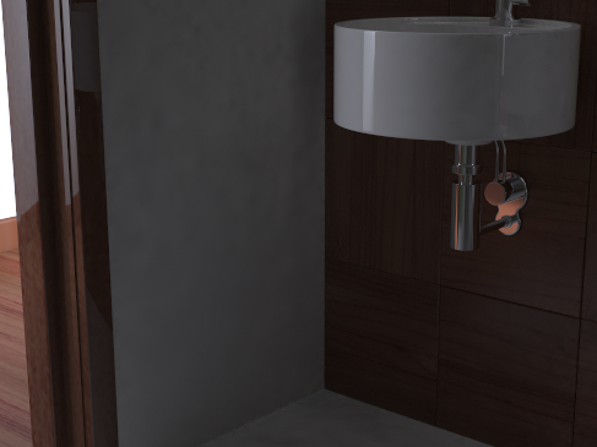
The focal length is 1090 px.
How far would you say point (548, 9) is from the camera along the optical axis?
1967 mm

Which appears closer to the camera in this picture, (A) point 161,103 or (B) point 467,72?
(B) point 467,72

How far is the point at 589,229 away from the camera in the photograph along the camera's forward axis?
1.99 metres

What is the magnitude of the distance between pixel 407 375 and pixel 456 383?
126 mm

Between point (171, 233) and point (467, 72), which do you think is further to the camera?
point (171, 233)

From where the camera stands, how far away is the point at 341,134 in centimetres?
235

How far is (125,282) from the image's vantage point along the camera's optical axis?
2015 millimetres

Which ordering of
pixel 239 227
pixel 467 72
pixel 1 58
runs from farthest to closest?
pixel 1 58 → pixel 239 227 → pixel 467 72

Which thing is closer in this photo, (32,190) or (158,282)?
(32,190)

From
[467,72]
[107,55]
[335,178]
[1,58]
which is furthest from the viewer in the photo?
[1,58]

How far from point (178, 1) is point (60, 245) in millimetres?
496

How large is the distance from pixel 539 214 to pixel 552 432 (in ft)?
1.43

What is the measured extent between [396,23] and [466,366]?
719mm

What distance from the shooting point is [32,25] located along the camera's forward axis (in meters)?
1.86

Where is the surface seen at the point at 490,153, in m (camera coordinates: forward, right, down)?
(2.10, 0.37, -0.13)

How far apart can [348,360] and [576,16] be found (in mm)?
937

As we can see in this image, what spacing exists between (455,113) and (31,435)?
117cm

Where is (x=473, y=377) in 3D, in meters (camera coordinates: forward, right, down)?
(2.23, 0.36, 0.32)

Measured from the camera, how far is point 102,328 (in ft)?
6.52

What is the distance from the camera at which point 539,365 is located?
2.12 m

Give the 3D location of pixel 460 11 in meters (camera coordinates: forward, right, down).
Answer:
(2.09, 0.31, -0.41)

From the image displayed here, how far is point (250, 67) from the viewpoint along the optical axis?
7.12 feet

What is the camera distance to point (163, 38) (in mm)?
1989
